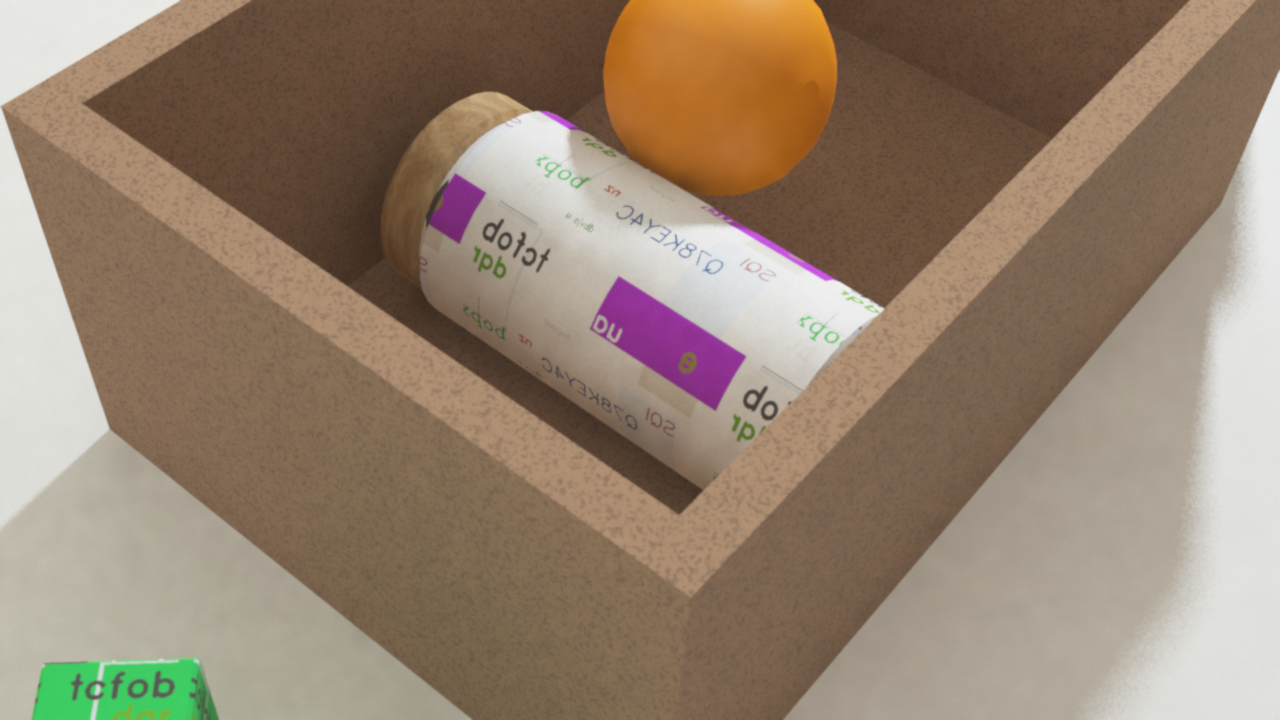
> Say whether pixel [930, 231] sits closer to the lens than pixel [745, 436] does. Reply YES or NO.
NO
> Say whether the jar near [611, 281] sits closer to the lens than pixel [855, 388] does. Reply YES or NO.
NO
> Say whether pixel [168, 687] sits closer to the lens than pixel [499, 624] does. Reply YES or NO.
YES
